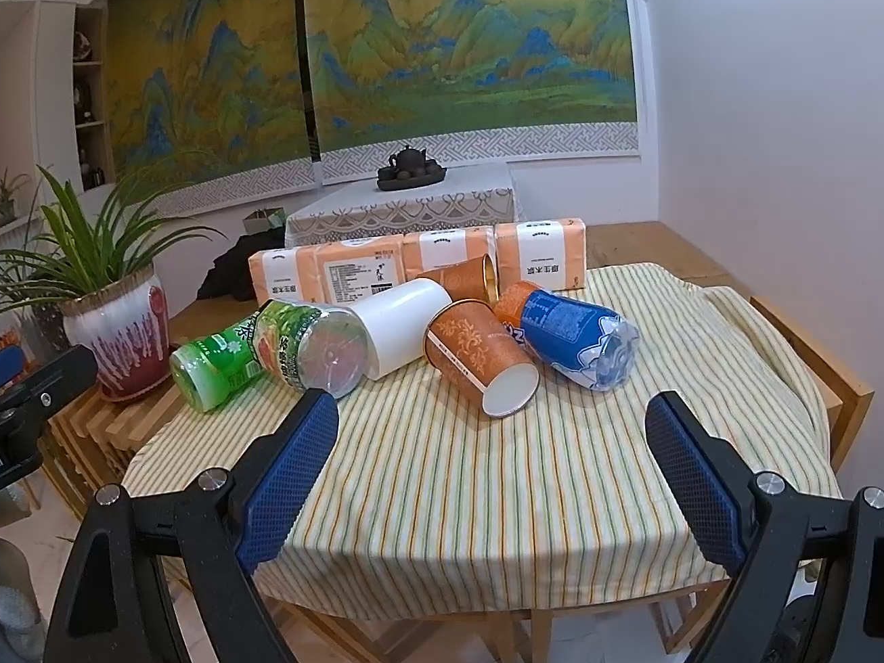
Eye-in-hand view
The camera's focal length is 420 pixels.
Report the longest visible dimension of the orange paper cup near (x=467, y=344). approx. 0.102 m
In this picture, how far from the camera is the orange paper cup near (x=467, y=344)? approx. 0.320 m
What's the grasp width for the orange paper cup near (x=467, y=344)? approx. 0.057 m
